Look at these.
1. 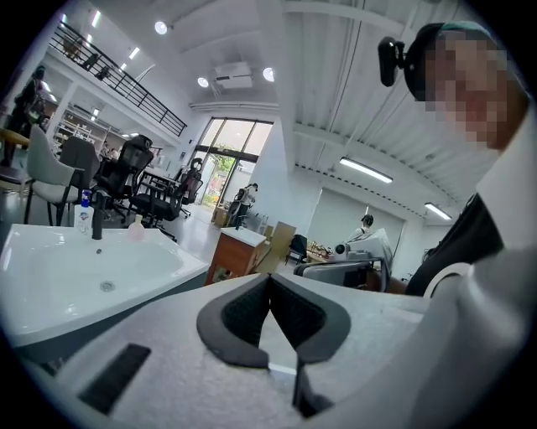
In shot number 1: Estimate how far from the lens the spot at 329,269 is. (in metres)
0.12
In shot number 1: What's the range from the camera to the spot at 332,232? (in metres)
3.87
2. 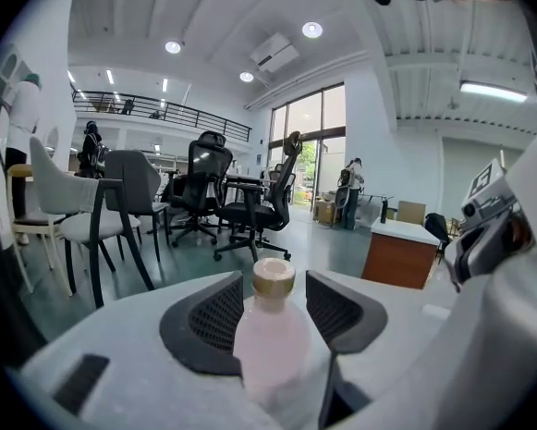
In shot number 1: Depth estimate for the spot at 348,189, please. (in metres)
3.79
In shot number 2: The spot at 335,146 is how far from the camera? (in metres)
3.85
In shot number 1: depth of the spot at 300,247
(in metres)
3.51
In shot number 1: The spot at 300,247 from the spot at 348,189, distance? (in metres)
2.50
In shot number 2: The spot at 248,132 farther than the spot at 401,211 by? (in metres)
3.87
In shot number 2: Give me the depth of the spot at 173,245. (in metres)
1.26
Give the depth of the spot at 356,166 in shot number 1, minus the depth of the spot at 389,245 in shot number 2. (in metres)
1.46
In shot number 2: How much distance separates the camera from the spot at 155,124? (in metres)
3.48
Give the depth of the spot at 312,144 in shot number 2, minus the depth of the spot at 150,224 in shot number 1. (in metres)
3.31
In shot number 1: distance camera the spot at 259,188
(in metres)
4.29
